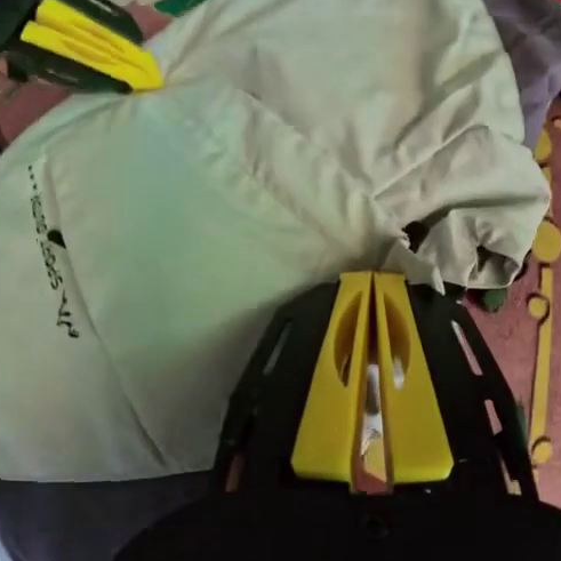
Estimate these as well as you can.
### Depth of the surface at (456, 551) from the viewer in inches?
1.4 in

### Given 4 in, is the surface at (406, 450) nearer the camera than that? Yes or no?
Yes

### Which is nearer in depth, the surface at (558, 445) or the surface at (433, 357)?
The surface at (433, 357)

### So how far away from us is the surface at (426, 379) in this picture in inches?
2.8 in

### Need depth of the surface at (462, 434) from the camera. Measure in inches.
2.2 in

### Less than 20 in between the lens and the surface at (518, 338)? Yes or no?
Yes

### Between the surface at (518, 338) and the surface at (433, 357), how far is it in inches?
5.4 in

